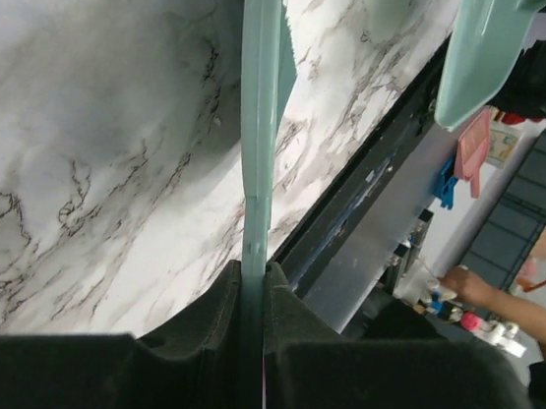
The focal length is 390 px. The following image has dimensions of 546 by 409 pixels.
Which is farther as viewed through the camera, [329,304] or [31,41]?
[329,304]

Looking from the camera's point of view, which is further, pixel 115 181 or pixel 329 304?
pixel 329 304

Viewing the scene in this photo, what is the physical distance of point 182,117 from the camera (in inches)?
7.14

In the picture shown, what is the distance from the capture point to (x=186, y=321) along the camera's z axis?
87 millimetres

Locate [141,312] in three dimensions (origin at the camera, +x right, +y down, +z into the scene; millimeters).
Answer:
(-80, 65, 230)

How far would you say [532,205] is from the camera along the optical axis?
2320 mm

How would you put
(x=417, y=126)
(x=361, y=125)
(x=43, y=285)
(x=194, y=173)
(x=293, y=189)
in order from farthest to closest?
(x=417, y=126), (x=361, y=125), (x=293, y=189), (x=194, y=173), (x=43, y=285)

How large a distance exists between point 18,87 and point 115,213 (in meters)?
0.07

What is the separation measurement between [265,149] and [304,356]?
8.7cm

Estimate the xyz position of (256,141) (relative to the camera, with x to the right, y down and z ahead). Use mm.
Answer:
(-5, -19, 115)

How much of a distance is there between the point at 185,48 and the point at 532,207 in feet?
8.81

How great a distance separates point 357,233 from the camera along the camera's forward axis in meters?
0.54

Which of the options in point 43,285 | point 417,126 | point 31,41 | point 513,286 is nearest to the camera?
point 31,41

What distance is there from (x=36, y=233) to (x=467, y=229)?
2.57 meters

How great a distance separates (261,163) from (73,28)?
0.07m

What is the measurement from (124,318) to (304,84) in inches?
7.14

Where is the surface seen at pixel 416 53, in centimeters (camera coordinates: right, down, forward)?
(14.1, -14.8, 38.3)

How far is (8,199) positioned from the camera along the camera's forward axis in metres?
0.13

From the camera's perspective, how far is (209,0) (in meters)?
0.16

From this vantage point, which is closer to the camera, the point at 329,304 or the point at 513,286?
the point at 329,304

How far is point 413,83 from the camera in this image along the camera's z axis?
45.6 cm

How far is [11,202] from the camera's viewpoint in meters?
0.14

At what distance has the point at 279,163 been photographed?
27.7 centimetres
